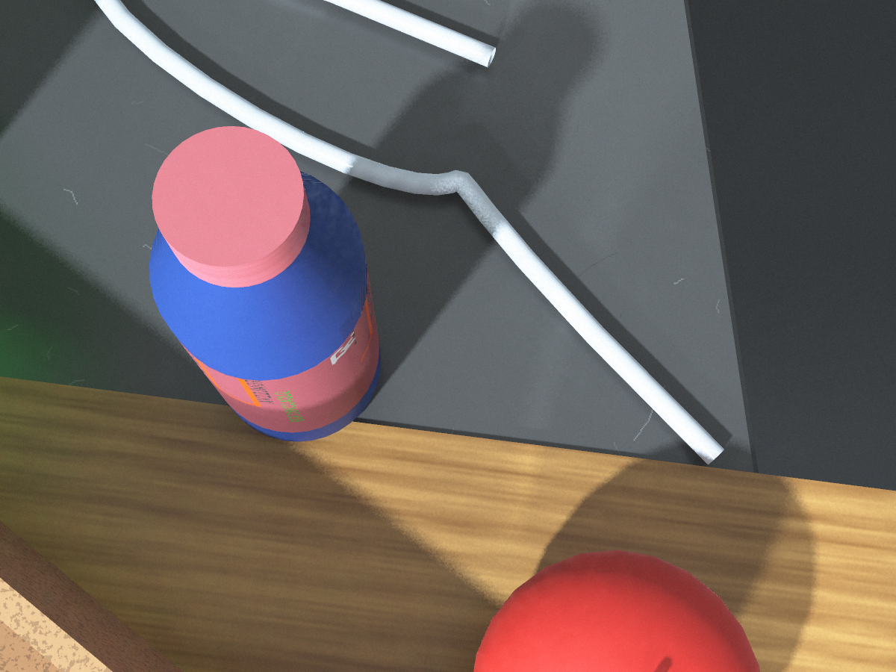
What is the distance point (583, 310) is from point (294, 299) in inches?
5.12

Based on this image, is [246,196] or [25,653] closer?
[246,196]

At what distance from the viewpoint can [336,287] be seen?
0.853ft

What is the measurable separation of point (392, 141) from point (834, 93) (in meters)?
0.835

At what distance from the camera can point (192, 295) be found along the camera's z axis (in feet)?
0.821

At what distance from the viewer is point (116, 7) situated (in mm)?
383

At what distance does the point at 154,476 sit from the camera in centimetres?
34.9

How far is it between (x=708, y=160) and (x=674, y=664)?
177mm

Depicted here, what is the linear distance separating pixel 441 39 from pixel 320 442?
0.452ft

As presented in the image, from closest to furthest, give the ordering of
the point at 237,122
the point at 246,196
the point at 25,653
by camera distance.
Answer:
the point at 246,196
the point at 25,653
the point at 237,122

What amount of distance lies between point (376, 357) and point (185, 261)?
0.110 metres

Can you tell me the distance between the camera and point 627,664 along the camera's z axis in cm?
27.0

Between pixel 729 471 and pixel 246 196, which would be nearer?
pixel 246 196

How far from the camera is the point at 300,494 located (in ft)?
1.141

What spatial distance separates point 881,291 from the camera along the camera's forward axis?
1.052m

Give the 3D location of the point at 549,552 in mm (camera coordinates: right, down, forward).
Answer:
(30, 64, 344)

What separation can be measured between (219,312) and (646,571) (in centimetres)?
12.3

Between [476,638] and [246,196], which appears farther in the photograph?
[476,638]

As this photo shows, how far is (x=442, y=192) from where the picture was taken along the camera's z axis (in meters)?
0.370

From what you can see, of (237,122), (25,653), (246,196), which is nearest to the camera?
(246,196)

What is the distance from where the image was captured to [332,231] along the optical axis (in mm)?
258

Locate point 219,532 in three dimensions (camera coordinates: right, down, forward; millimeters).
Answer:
(-67, 58, 345)

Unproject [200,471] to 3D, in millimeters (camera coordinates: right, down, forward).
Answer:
(-74, 41, 349)
